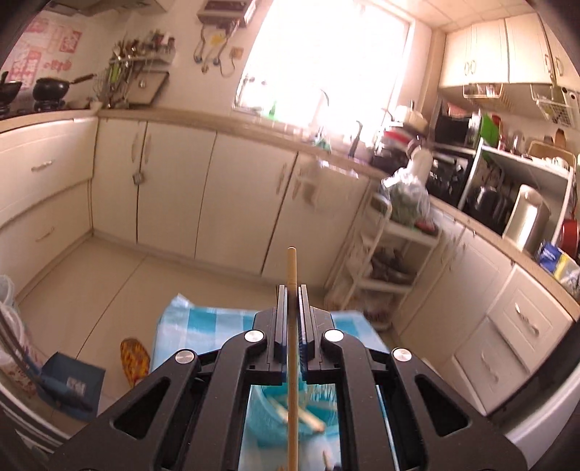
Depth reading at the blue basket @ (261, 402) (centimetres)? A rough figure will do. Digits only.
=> 17
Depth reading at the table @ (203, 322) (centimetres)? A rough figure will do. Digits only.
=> 39
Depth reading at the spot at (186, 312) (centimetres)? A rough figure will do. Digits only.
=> 39
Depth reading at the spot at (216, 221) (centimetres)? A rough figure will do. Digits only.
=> 104
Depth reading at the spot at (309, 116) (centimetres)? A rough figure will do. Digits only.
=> 139
